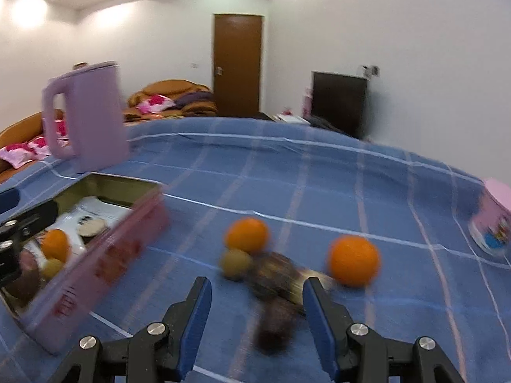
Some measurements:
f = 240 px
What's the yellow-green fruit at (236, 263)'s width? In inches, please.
1.0
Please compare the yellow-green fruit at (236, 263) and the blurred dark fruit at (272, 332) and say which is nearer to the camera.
blurred dark fruit
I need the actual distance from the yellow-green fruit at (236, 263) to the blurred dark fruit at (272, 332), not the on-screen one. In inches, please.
2.9
